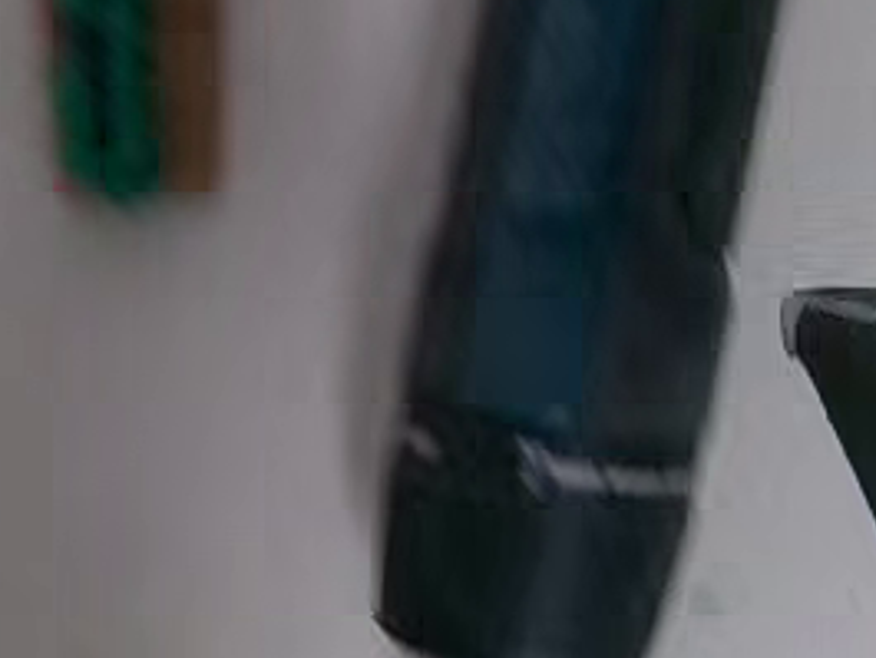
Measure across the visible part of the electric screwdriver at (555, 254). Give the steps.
Actual size: about 3.4 cm
Endpoints: (440, 234), (726, 286)
Size in the image = sqrt((726 - 440)^2 + (286 - 234)^2) = 291 px
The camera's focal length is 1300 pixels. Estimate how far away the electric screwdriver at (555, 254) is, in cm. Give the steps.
Depth = focal length * actual size / size in the image = 1300 * 3.4 / 291 = 15.2 cm
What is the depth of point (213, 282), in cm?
18.4
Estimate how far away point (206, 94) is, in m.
0.17
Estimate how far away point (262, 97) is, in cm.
18.2
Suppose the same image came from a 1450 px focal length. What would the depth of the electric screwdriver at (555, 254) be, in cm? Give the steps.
Depth = focal length * actual size / size in the image = 1450 * 3.4 / 291 = 16.9 cm
